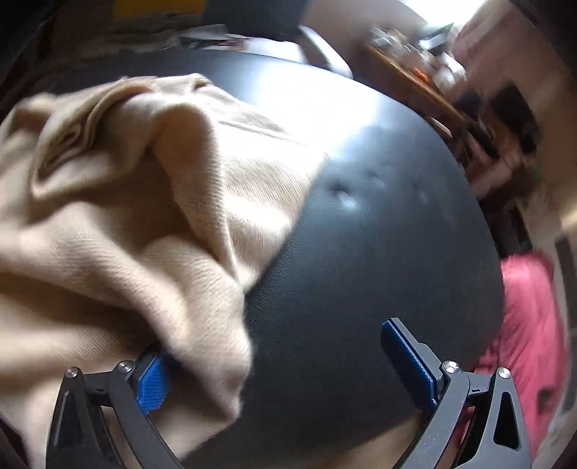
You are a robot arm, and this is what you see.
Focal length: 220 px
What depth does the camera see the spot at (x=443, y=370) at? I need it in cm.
~6.4 cm.
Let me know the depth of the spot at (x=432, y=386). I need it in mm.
~59 mm.
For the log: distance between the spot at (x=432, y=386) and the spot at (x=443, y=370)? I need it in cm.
~1.0 cm.
